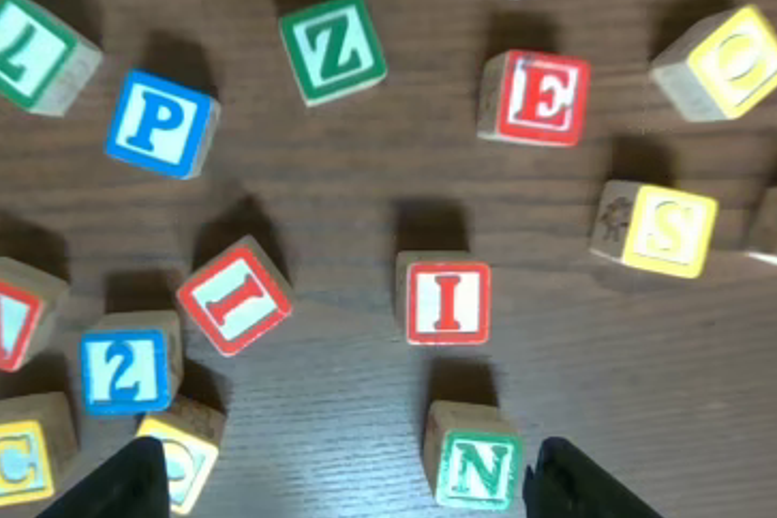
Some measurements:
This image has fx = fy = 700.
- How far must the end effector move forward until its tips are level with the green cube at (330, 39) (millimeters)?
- 171 mm
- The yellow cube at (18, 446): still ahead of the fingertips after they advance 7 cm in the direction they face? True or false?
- True
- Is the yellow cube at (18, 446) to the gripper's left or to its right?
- Left
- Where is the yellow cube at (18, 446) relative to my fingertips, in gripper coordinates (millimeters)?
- Left by 115 mm, down by 105 mm and forward by 117 mm
